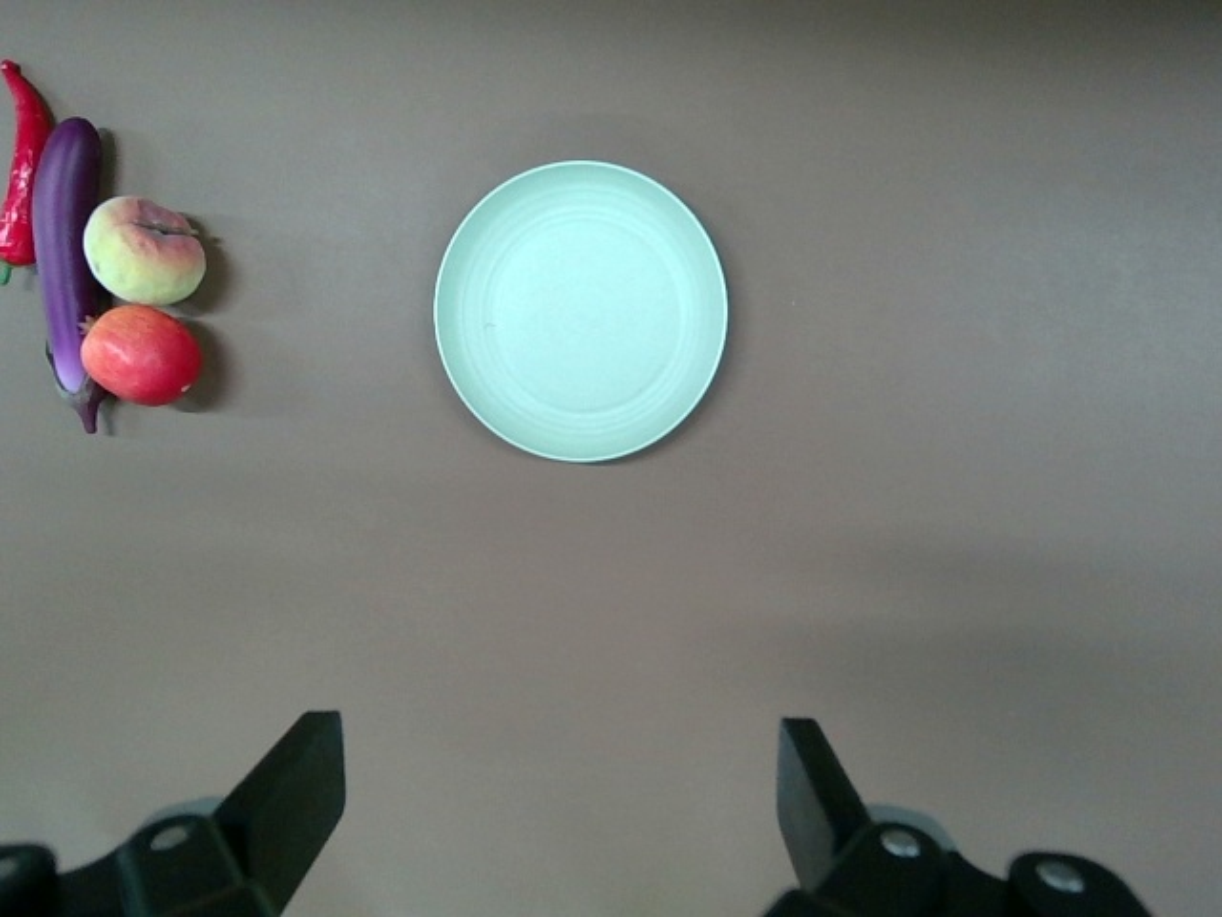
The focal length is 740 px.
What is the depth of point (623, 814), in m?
0.652
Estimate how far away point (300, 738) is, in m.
0.135
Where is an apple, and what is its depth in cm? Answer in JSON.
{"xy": [142, 247], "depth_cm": 54.5}
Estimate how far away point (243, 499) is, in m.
0.641
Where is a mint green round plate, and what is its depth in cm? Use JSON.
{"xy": [579, 306], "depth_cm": 58.6}
